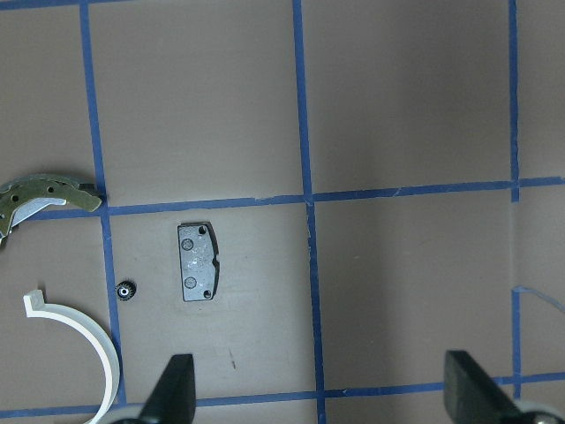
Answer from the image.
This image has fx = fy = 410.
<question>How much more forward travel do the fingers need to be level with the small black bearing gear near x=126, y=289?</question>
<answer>31.3cm</answer>
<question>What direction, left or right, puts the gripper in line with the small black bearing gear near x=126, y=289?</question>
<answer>left</answer>
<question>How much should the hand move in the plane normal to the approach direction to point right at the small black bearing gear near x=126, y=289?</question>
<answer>left: 20.0cm, down: 6.7cm</answer>
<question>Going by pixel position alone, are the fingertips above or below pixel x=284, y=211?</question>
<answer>below</answer>
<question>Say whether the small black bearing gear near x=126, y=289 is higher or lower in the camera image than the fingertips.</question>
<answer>higher</answer>
